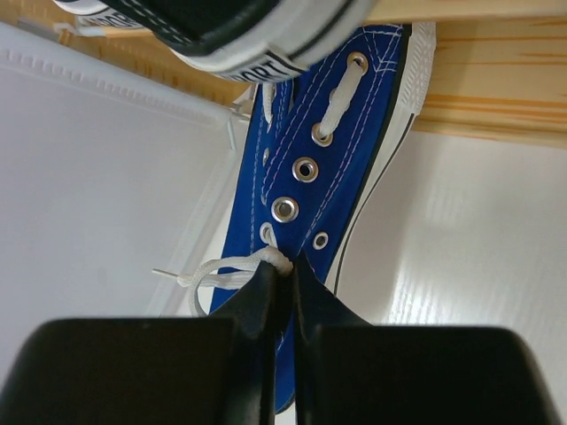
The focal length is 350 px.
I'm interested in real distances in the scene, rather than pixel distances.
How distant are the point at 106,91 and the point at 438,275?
0.217 m

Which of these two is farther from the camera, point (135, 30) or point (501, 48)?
point (501, 48)

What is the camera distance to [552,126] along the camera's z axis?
0.576 feet

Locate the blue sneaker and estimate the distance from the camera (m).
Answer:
(337,168), 0.135 m

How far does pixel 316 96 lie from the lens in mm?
130

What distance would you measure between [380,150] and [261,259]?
66mm

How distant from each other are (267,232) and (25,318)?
0.188 metres

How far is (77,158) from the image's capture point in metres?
0.182

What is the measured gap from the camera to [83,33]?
150mm

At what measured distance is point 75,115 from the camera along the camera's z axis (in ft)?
0.554

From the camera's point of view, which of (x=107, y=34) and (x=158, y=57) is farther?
(x=158, y=57)

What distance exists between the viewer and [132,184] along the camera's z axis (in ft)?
0.722

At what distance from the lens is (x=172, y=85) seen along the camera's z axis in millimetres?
203

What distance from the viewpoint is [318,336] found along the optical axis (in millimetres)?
38

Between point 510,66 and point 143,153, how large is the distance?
0.215 m

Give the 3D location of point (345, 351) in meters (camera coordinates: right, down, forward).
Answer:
(0.005, 0.013, 0.033)

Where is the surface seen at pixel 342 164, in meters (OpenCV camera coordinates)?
(0.021, -0.019, 0.135)

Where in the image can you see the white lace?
(221, 274)

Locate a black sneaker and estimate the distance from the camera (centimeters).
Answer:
(231, 26), 7.4 centimeters

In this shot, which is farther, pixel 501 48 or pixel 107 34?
pixel 501 48
